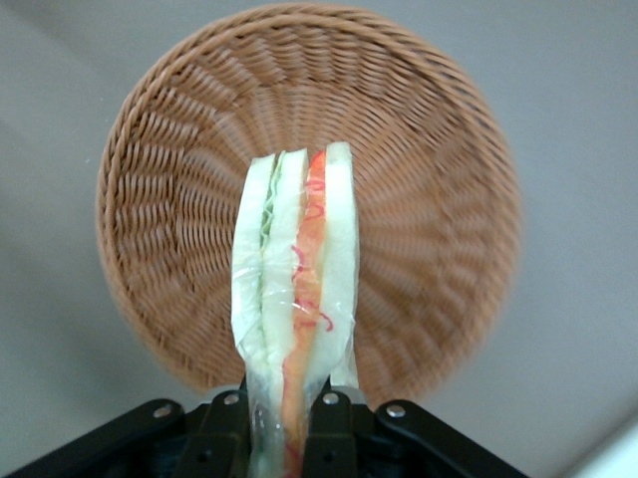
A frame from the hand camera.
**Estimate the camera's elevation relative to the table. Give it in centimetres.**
The camera is at 31 cm.

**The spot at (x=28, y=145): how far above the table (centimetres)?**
Its height is 0 cm.

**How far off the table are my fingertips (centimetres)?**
The tips are 16 cm up.

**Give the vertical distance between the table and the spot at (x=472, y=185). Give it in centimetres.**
Its height is 4 cm.

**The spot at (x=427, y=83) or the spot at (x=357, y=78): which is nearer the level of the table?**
It's the spot at (x=357, y=78).

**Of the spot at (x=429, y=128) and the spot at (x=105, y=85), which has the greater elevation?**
It's the spot at (x=429, y=128).

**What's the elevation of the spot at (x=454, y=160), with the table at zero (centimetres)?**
It's 3 cm up.

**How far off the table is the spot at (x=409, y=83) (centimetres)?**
Its height is 4 cm.

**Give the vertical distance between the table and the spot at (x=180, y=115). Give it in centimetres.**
It's 3 cm up.

